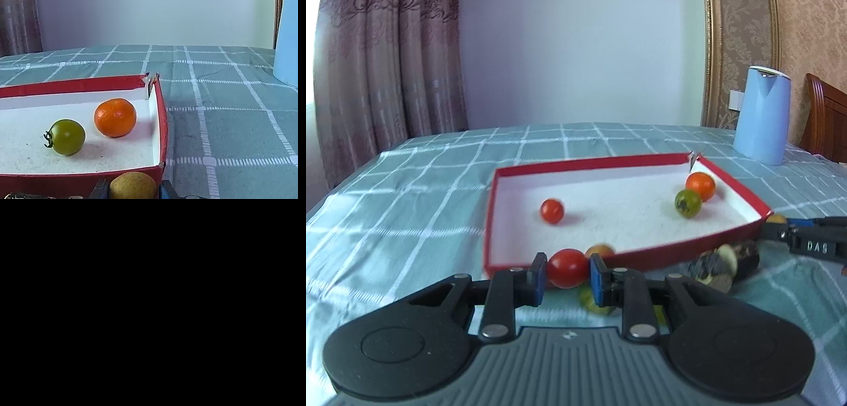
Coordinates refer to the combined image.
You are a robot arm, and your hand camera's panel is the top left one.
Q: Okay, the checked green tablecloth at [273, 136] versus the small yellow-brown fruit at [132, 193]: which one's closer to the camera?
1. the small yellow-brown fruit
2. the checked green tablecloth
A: 1
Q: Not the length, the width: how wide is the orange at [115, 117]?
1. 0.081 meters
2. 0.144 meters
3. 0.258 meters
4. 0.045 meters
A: 4
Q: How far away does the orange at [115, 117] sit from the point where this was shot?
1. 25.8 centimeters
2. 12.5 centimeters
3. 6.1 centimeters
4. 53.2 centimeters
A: 1
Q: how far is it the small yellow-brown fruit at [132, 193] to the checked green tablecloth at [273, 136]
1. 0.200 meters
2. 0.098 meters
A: 1
